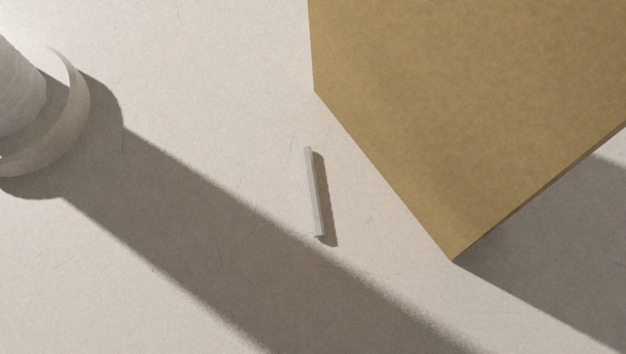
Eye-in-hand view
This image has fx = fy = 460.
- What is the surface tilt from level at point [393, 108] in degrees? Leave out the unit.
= 90
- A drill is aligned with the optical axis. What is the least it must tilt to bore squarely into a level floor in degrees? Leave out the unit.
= 21
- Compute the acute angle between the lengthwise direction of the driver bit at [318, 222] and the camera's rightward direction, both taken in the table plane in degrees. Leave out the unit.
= 82
